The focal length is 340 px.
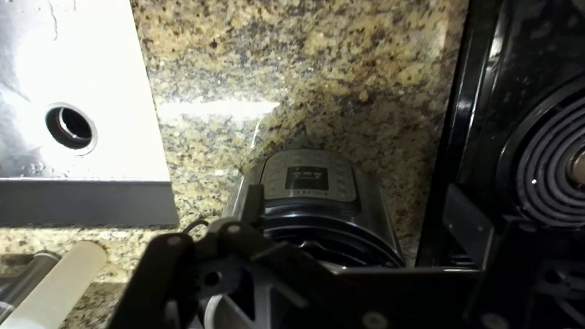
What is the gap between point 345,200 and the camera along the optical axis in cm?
33.1

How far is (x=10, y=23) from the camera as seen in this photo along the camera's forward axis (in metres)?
0.575

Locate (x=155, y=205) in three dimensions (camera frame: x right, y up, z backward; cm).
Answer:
(-26.3, -7.6, -63.2)

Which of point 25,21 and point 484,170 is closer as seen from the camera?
point 484,170

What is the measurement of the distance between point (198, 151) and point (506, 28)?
1.336 feet

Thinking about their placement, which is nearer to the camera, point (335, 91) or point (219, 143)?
point (335, 91)

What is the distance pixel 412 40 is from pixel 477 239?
0.332 m

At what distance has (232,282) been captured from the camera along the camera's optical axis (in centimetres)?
11.7

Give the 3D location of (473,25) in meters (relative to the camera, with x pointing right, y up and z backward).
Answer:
(0.201, 0.157, -0.377)

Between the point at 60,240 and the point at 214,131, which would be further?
the point at 60,240

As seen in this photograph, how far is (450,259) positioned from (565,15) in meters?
0.346

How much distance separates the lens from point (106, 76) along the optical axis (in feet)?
1.989

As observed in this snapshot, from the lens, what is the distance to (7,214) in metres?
0.623

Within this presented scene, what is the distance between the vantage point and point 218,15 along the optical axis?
0.401 metres

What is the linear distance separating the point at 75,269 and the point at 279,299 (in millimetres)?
582

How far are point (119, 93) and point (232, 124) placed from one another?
292 millimetres

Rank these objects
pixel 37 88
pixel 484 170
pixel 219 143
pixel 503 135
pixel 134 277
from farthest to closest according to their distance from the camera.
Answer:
pixel 37 88, pixel 219 143, pixel 484 170, pixel 503 135, pixel 134 277

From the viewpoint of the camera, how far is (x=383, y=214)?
378mm

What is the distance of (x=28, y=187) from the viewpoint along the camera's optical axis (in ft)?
2.306

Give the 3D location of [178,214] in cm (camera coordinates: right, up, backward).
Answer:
(-19.0, -8.0, -55.0)

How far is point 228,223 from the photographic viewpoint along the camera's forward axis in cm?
11.8

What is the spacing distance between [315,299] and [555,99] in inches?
16.78

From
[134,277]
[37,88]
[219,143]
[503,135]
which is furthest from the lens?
[37,88]
